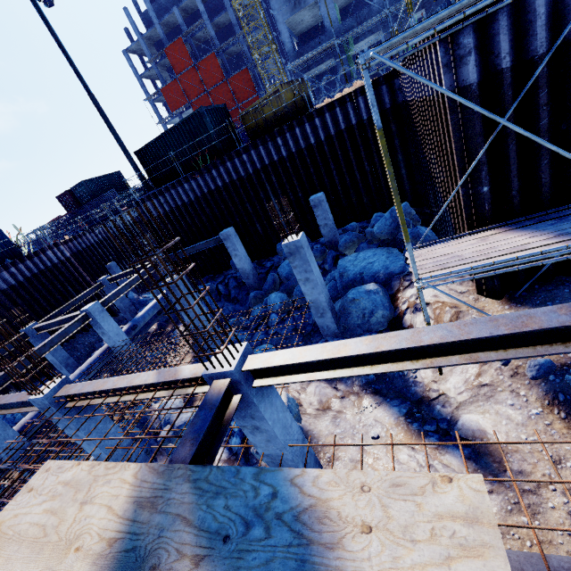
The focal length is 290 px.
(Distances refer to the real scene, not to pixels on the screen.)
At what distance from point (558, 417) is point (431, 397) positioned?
2163mm

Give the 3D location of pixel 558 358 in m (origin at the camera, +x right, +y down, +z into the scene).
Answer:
(5.19, 1.38, 5.43)

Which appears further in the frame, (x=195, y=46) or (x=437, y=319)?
(x=195, y=46)

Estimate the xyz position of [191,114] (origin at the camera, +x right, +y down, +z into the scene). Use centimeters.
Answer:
(-504, -914, 1527)

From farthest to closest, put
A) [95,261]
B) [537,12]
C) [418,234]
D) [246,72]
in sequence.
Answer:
[246,72] → [95,261] → [418,234] → [537,12]

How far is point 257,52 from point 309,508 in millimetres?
43909

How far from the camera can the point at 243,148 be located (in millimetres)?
14531

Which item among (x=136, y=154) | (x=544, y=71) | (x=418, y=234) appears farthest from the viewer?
(x=136, y=154)

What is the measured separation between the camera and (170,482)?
305cm

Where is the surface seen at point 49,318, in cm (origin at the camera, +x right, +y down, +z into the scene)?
(-1278, 176, 1546)

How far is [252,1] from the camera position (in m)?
33.8

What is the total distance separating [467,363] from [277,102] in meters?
15.0

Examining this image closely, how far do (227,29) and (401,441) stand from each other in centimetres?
6318

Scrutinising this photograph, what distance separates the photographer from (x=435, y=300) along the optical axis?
7.87 m

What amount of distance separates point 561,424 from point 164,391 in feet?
23.4

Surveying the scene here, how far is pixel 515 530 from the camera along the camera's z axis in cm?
423

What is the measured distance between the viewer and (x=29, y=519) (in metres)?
3.42

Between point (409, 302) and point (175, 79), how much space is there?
5706 cm

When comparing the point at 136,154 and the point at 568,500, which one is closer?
the point at 568,500

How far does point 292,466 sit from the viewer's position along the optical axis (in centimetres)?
515

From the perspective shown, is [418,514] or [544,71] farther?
[544,71]

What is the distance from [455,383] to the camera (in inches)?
255

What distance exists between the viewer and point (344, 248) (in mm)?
12289
